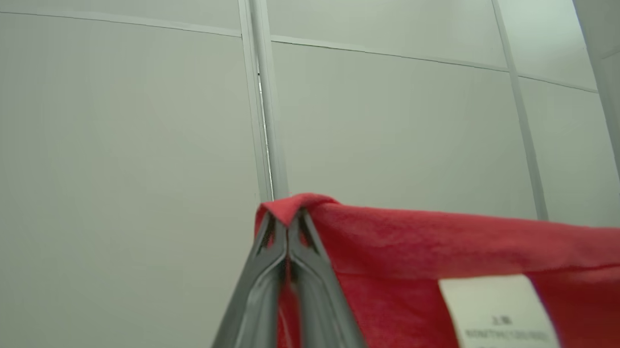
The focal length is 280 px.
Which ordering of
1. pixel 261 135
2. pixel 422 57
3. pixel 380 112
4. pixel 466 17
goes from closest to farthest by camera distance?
pixel 261 135
pixel 380 112
pixel 422 57
pixel 466 17

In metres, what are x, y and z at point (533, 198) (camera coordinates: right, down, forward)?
(0.807, 0.090, 1.030)

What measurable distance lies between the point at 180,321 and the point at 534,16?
155.7 cm

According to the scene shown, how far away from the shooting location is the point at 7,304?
1.309 feet

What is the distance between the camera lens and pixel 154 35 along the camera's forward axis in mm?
600

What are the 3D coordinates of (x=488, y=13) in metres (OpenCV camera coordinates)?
(0.678, -0.611, 1.111)

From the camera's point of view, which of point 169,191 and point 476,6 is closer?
point 169,191

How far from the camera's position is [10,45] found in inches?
18.64

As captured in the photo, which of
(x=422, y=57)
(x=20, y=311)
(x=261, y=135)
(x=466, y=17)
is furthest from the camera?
(x=466, y=17)

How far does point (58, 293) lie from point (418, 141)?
941 mm

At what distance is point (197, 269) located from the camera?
0.55m

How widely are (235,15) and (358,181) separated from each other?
518 millimetres

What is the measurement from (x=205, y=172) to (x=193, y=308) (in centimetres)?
28.2

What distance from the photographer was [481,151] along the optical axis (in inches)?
39.18

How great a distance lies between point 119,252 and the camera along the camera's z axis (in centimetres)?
49.3

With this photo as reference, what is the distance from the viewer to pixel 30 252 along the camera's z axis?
1.410 feet

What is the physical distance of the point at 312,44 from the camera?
763 millimetres

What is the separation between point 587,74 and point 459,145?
763 mm

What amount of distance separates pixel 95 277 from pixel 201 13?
61.0 cm

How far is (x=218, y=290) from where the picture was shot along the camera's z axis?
1.836 feet

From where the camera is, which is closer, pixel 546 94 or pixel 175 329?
pixel 175 329

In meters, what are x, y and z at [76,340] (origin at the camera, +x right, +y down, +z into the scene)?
(-0.410, 0.292, 0.433)

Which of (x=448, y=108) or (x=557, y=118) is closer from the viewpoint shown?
(x=448, y=108)
